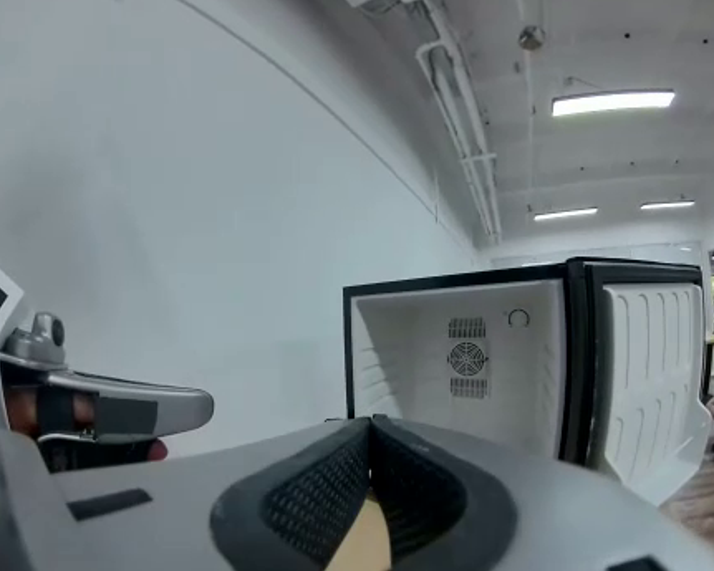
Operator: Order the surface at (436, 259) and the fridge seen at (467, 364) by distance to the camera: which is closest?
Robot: The fridge seen at (467, 364).
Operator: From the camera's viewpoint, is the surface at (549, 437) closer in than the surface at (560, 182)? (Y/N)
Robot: Y
